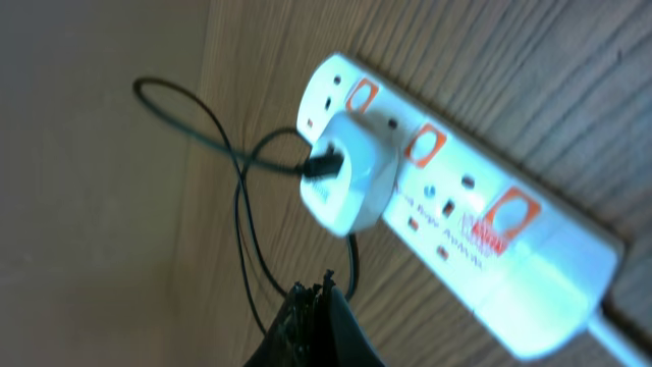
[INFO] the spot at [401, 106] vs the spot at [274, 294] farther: The spot at [274, 294]
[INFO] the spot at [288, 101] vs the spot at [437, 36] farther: The spot at [288, 101]
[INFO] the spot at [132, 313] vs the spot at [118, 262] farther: The spot at [132, 313]
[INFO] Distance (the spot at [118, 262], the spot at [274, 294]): 42 centimeters
